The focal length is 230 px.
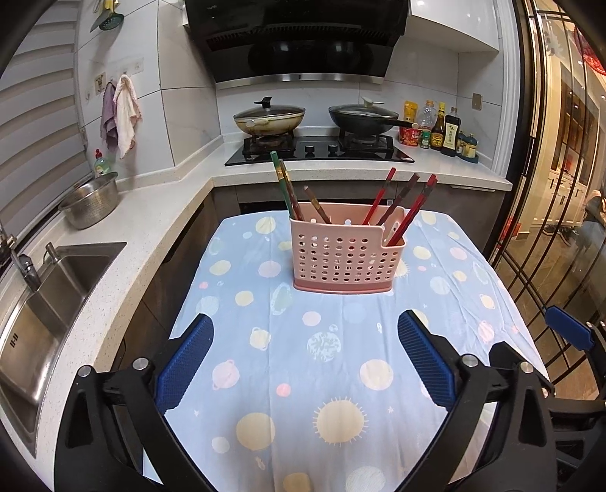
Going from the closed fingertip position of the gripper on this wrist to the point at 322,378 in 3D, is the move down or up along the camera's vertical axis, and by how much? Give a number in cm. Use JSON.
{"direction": "down", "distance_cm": 14.9}

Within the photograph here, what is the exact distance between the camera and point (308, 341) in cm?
33.4

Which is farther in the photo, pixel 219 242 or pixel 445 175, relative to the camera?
pixel 445 175

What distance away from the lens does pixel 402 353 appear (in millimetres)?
304

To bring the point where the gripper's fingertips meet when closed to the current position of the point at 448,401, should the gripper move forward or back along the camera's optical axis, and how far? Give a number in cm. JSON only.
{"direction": "back", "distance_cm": 7.4}

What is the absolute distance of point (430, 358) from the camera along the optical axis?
0.07 meters

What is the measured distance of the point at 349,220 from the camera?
0.39 metres

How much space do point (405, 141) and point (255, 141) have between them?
0.77m

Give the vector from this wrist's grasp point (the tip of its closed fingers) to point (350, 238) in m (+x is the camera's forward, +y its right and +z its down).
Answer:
(0.206, 0.069, -0.044)

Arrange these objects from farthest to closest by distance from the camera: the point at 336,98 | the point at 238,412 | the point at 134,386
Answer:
the point at 336,98
the point at 238,412
the point at 134,386

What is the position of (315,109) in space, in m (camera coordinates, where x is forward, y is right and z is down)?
(1.123, 0.066, -0.746)

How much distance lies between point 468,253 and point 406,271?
0.691ft

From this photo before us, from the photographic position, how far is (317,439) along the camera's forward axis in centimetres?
21.3

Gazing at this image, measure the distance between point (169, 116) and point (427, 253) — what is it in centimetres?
91.4

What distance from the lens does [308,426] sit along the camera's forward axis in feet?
0.75

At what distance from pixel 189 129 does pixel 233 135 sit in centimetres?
43.2

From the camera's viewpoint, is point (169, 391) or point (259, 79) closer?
point (169, 391)

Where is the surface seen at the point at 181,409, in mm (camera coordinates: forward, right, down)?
(234, -171, 231)

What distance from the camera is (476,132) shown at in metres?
0.92

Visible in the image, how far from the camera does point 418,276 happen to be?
0.43 meters

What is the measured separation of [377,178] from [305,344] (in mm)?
638

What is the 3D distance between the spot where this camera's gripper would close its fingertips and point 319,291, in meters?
0.29

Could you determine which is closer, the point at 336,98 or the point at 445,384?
the point at 445,384

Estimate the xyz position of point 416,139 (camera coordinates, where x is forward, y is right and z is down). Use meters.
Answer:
(1.050, 0.605, -0.565)

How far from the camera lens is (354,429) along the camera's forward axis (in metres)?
0.22

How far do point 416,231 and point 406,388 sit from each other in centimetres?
40.6

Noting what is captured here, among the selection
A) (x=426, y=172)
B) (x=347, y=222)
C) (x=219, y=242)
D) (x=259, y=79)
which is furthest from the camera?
(x=259, y=79)
